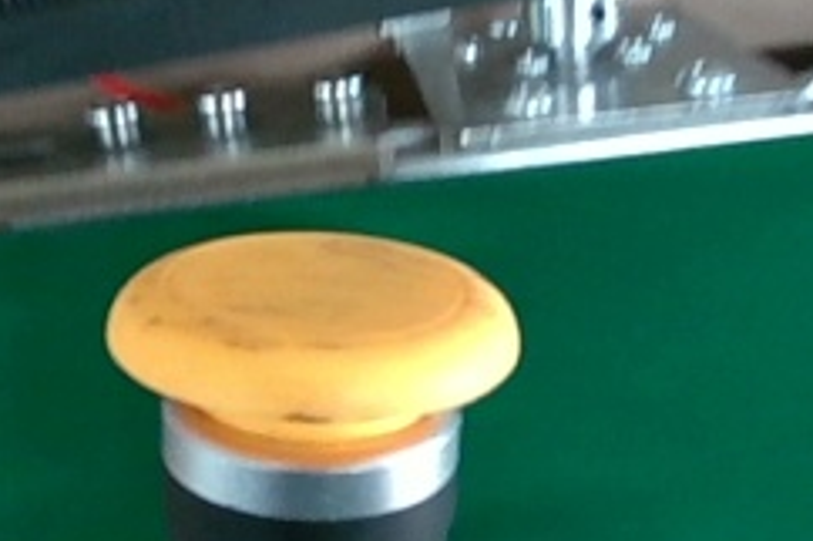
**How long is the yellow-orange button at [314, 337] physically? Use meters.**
around 0.038 m

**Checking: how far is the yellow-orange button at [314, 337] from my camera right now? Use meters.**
I'd estimate 0.116 m.

